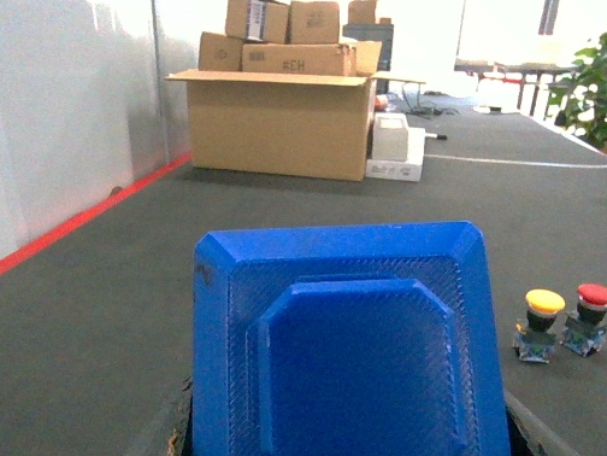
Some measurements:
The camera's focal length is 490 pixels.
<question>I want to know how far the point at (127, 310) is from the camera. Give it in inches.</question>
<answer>25.3 inches</answer>
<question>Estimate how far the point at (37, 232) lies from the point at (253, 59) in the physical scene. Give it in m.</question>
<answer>0.649 meters</answer>
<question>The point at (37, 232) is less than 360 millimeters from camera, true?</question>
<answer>nope</answer>
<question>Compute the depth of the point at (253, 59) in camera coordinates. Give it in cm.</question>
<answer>122.1 centimeters</answer>
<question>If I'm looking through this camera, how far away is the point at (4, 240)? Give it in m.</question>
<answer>0.807 meters</answer>
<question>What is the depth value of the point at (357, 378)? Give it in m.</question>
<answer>0.066 meters</answer>
